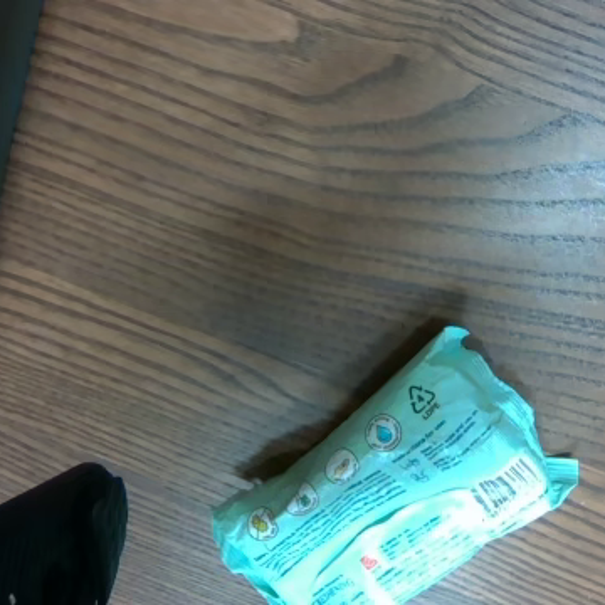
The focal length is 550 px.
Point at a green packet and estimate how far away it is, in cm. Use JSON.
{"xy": [429, 476], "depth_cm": 19.3}
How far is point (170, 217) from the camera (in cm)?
21.0
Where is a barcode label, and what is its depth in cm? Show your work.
Position in the image: (515, 488)
Edge pixels: (482, 506), (536, 472)
Span in pixels = √((536 - 482)² + (506 - 472)²) = 64 px
Physical span ≈ 2.3 cm
Depth = focal length × physical span / span in pixels = 550 × 2.3 / 64 = 19.8 cm
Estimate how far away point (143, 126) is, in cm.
20.4
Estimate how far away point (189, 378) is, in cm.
22.3
